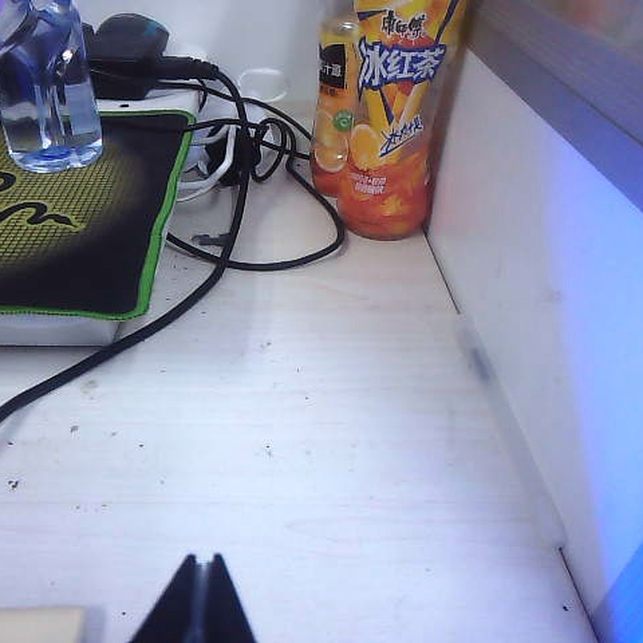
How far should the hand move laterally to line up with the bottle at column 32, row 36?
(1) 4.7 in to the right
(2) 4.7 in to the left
2
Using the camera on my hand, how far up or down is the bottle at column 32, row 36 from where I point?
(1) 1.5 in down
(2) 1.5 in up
2
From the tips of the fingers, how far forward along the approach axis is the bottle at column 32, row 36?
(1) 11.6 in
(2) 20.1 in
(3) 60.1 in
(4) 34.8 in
1
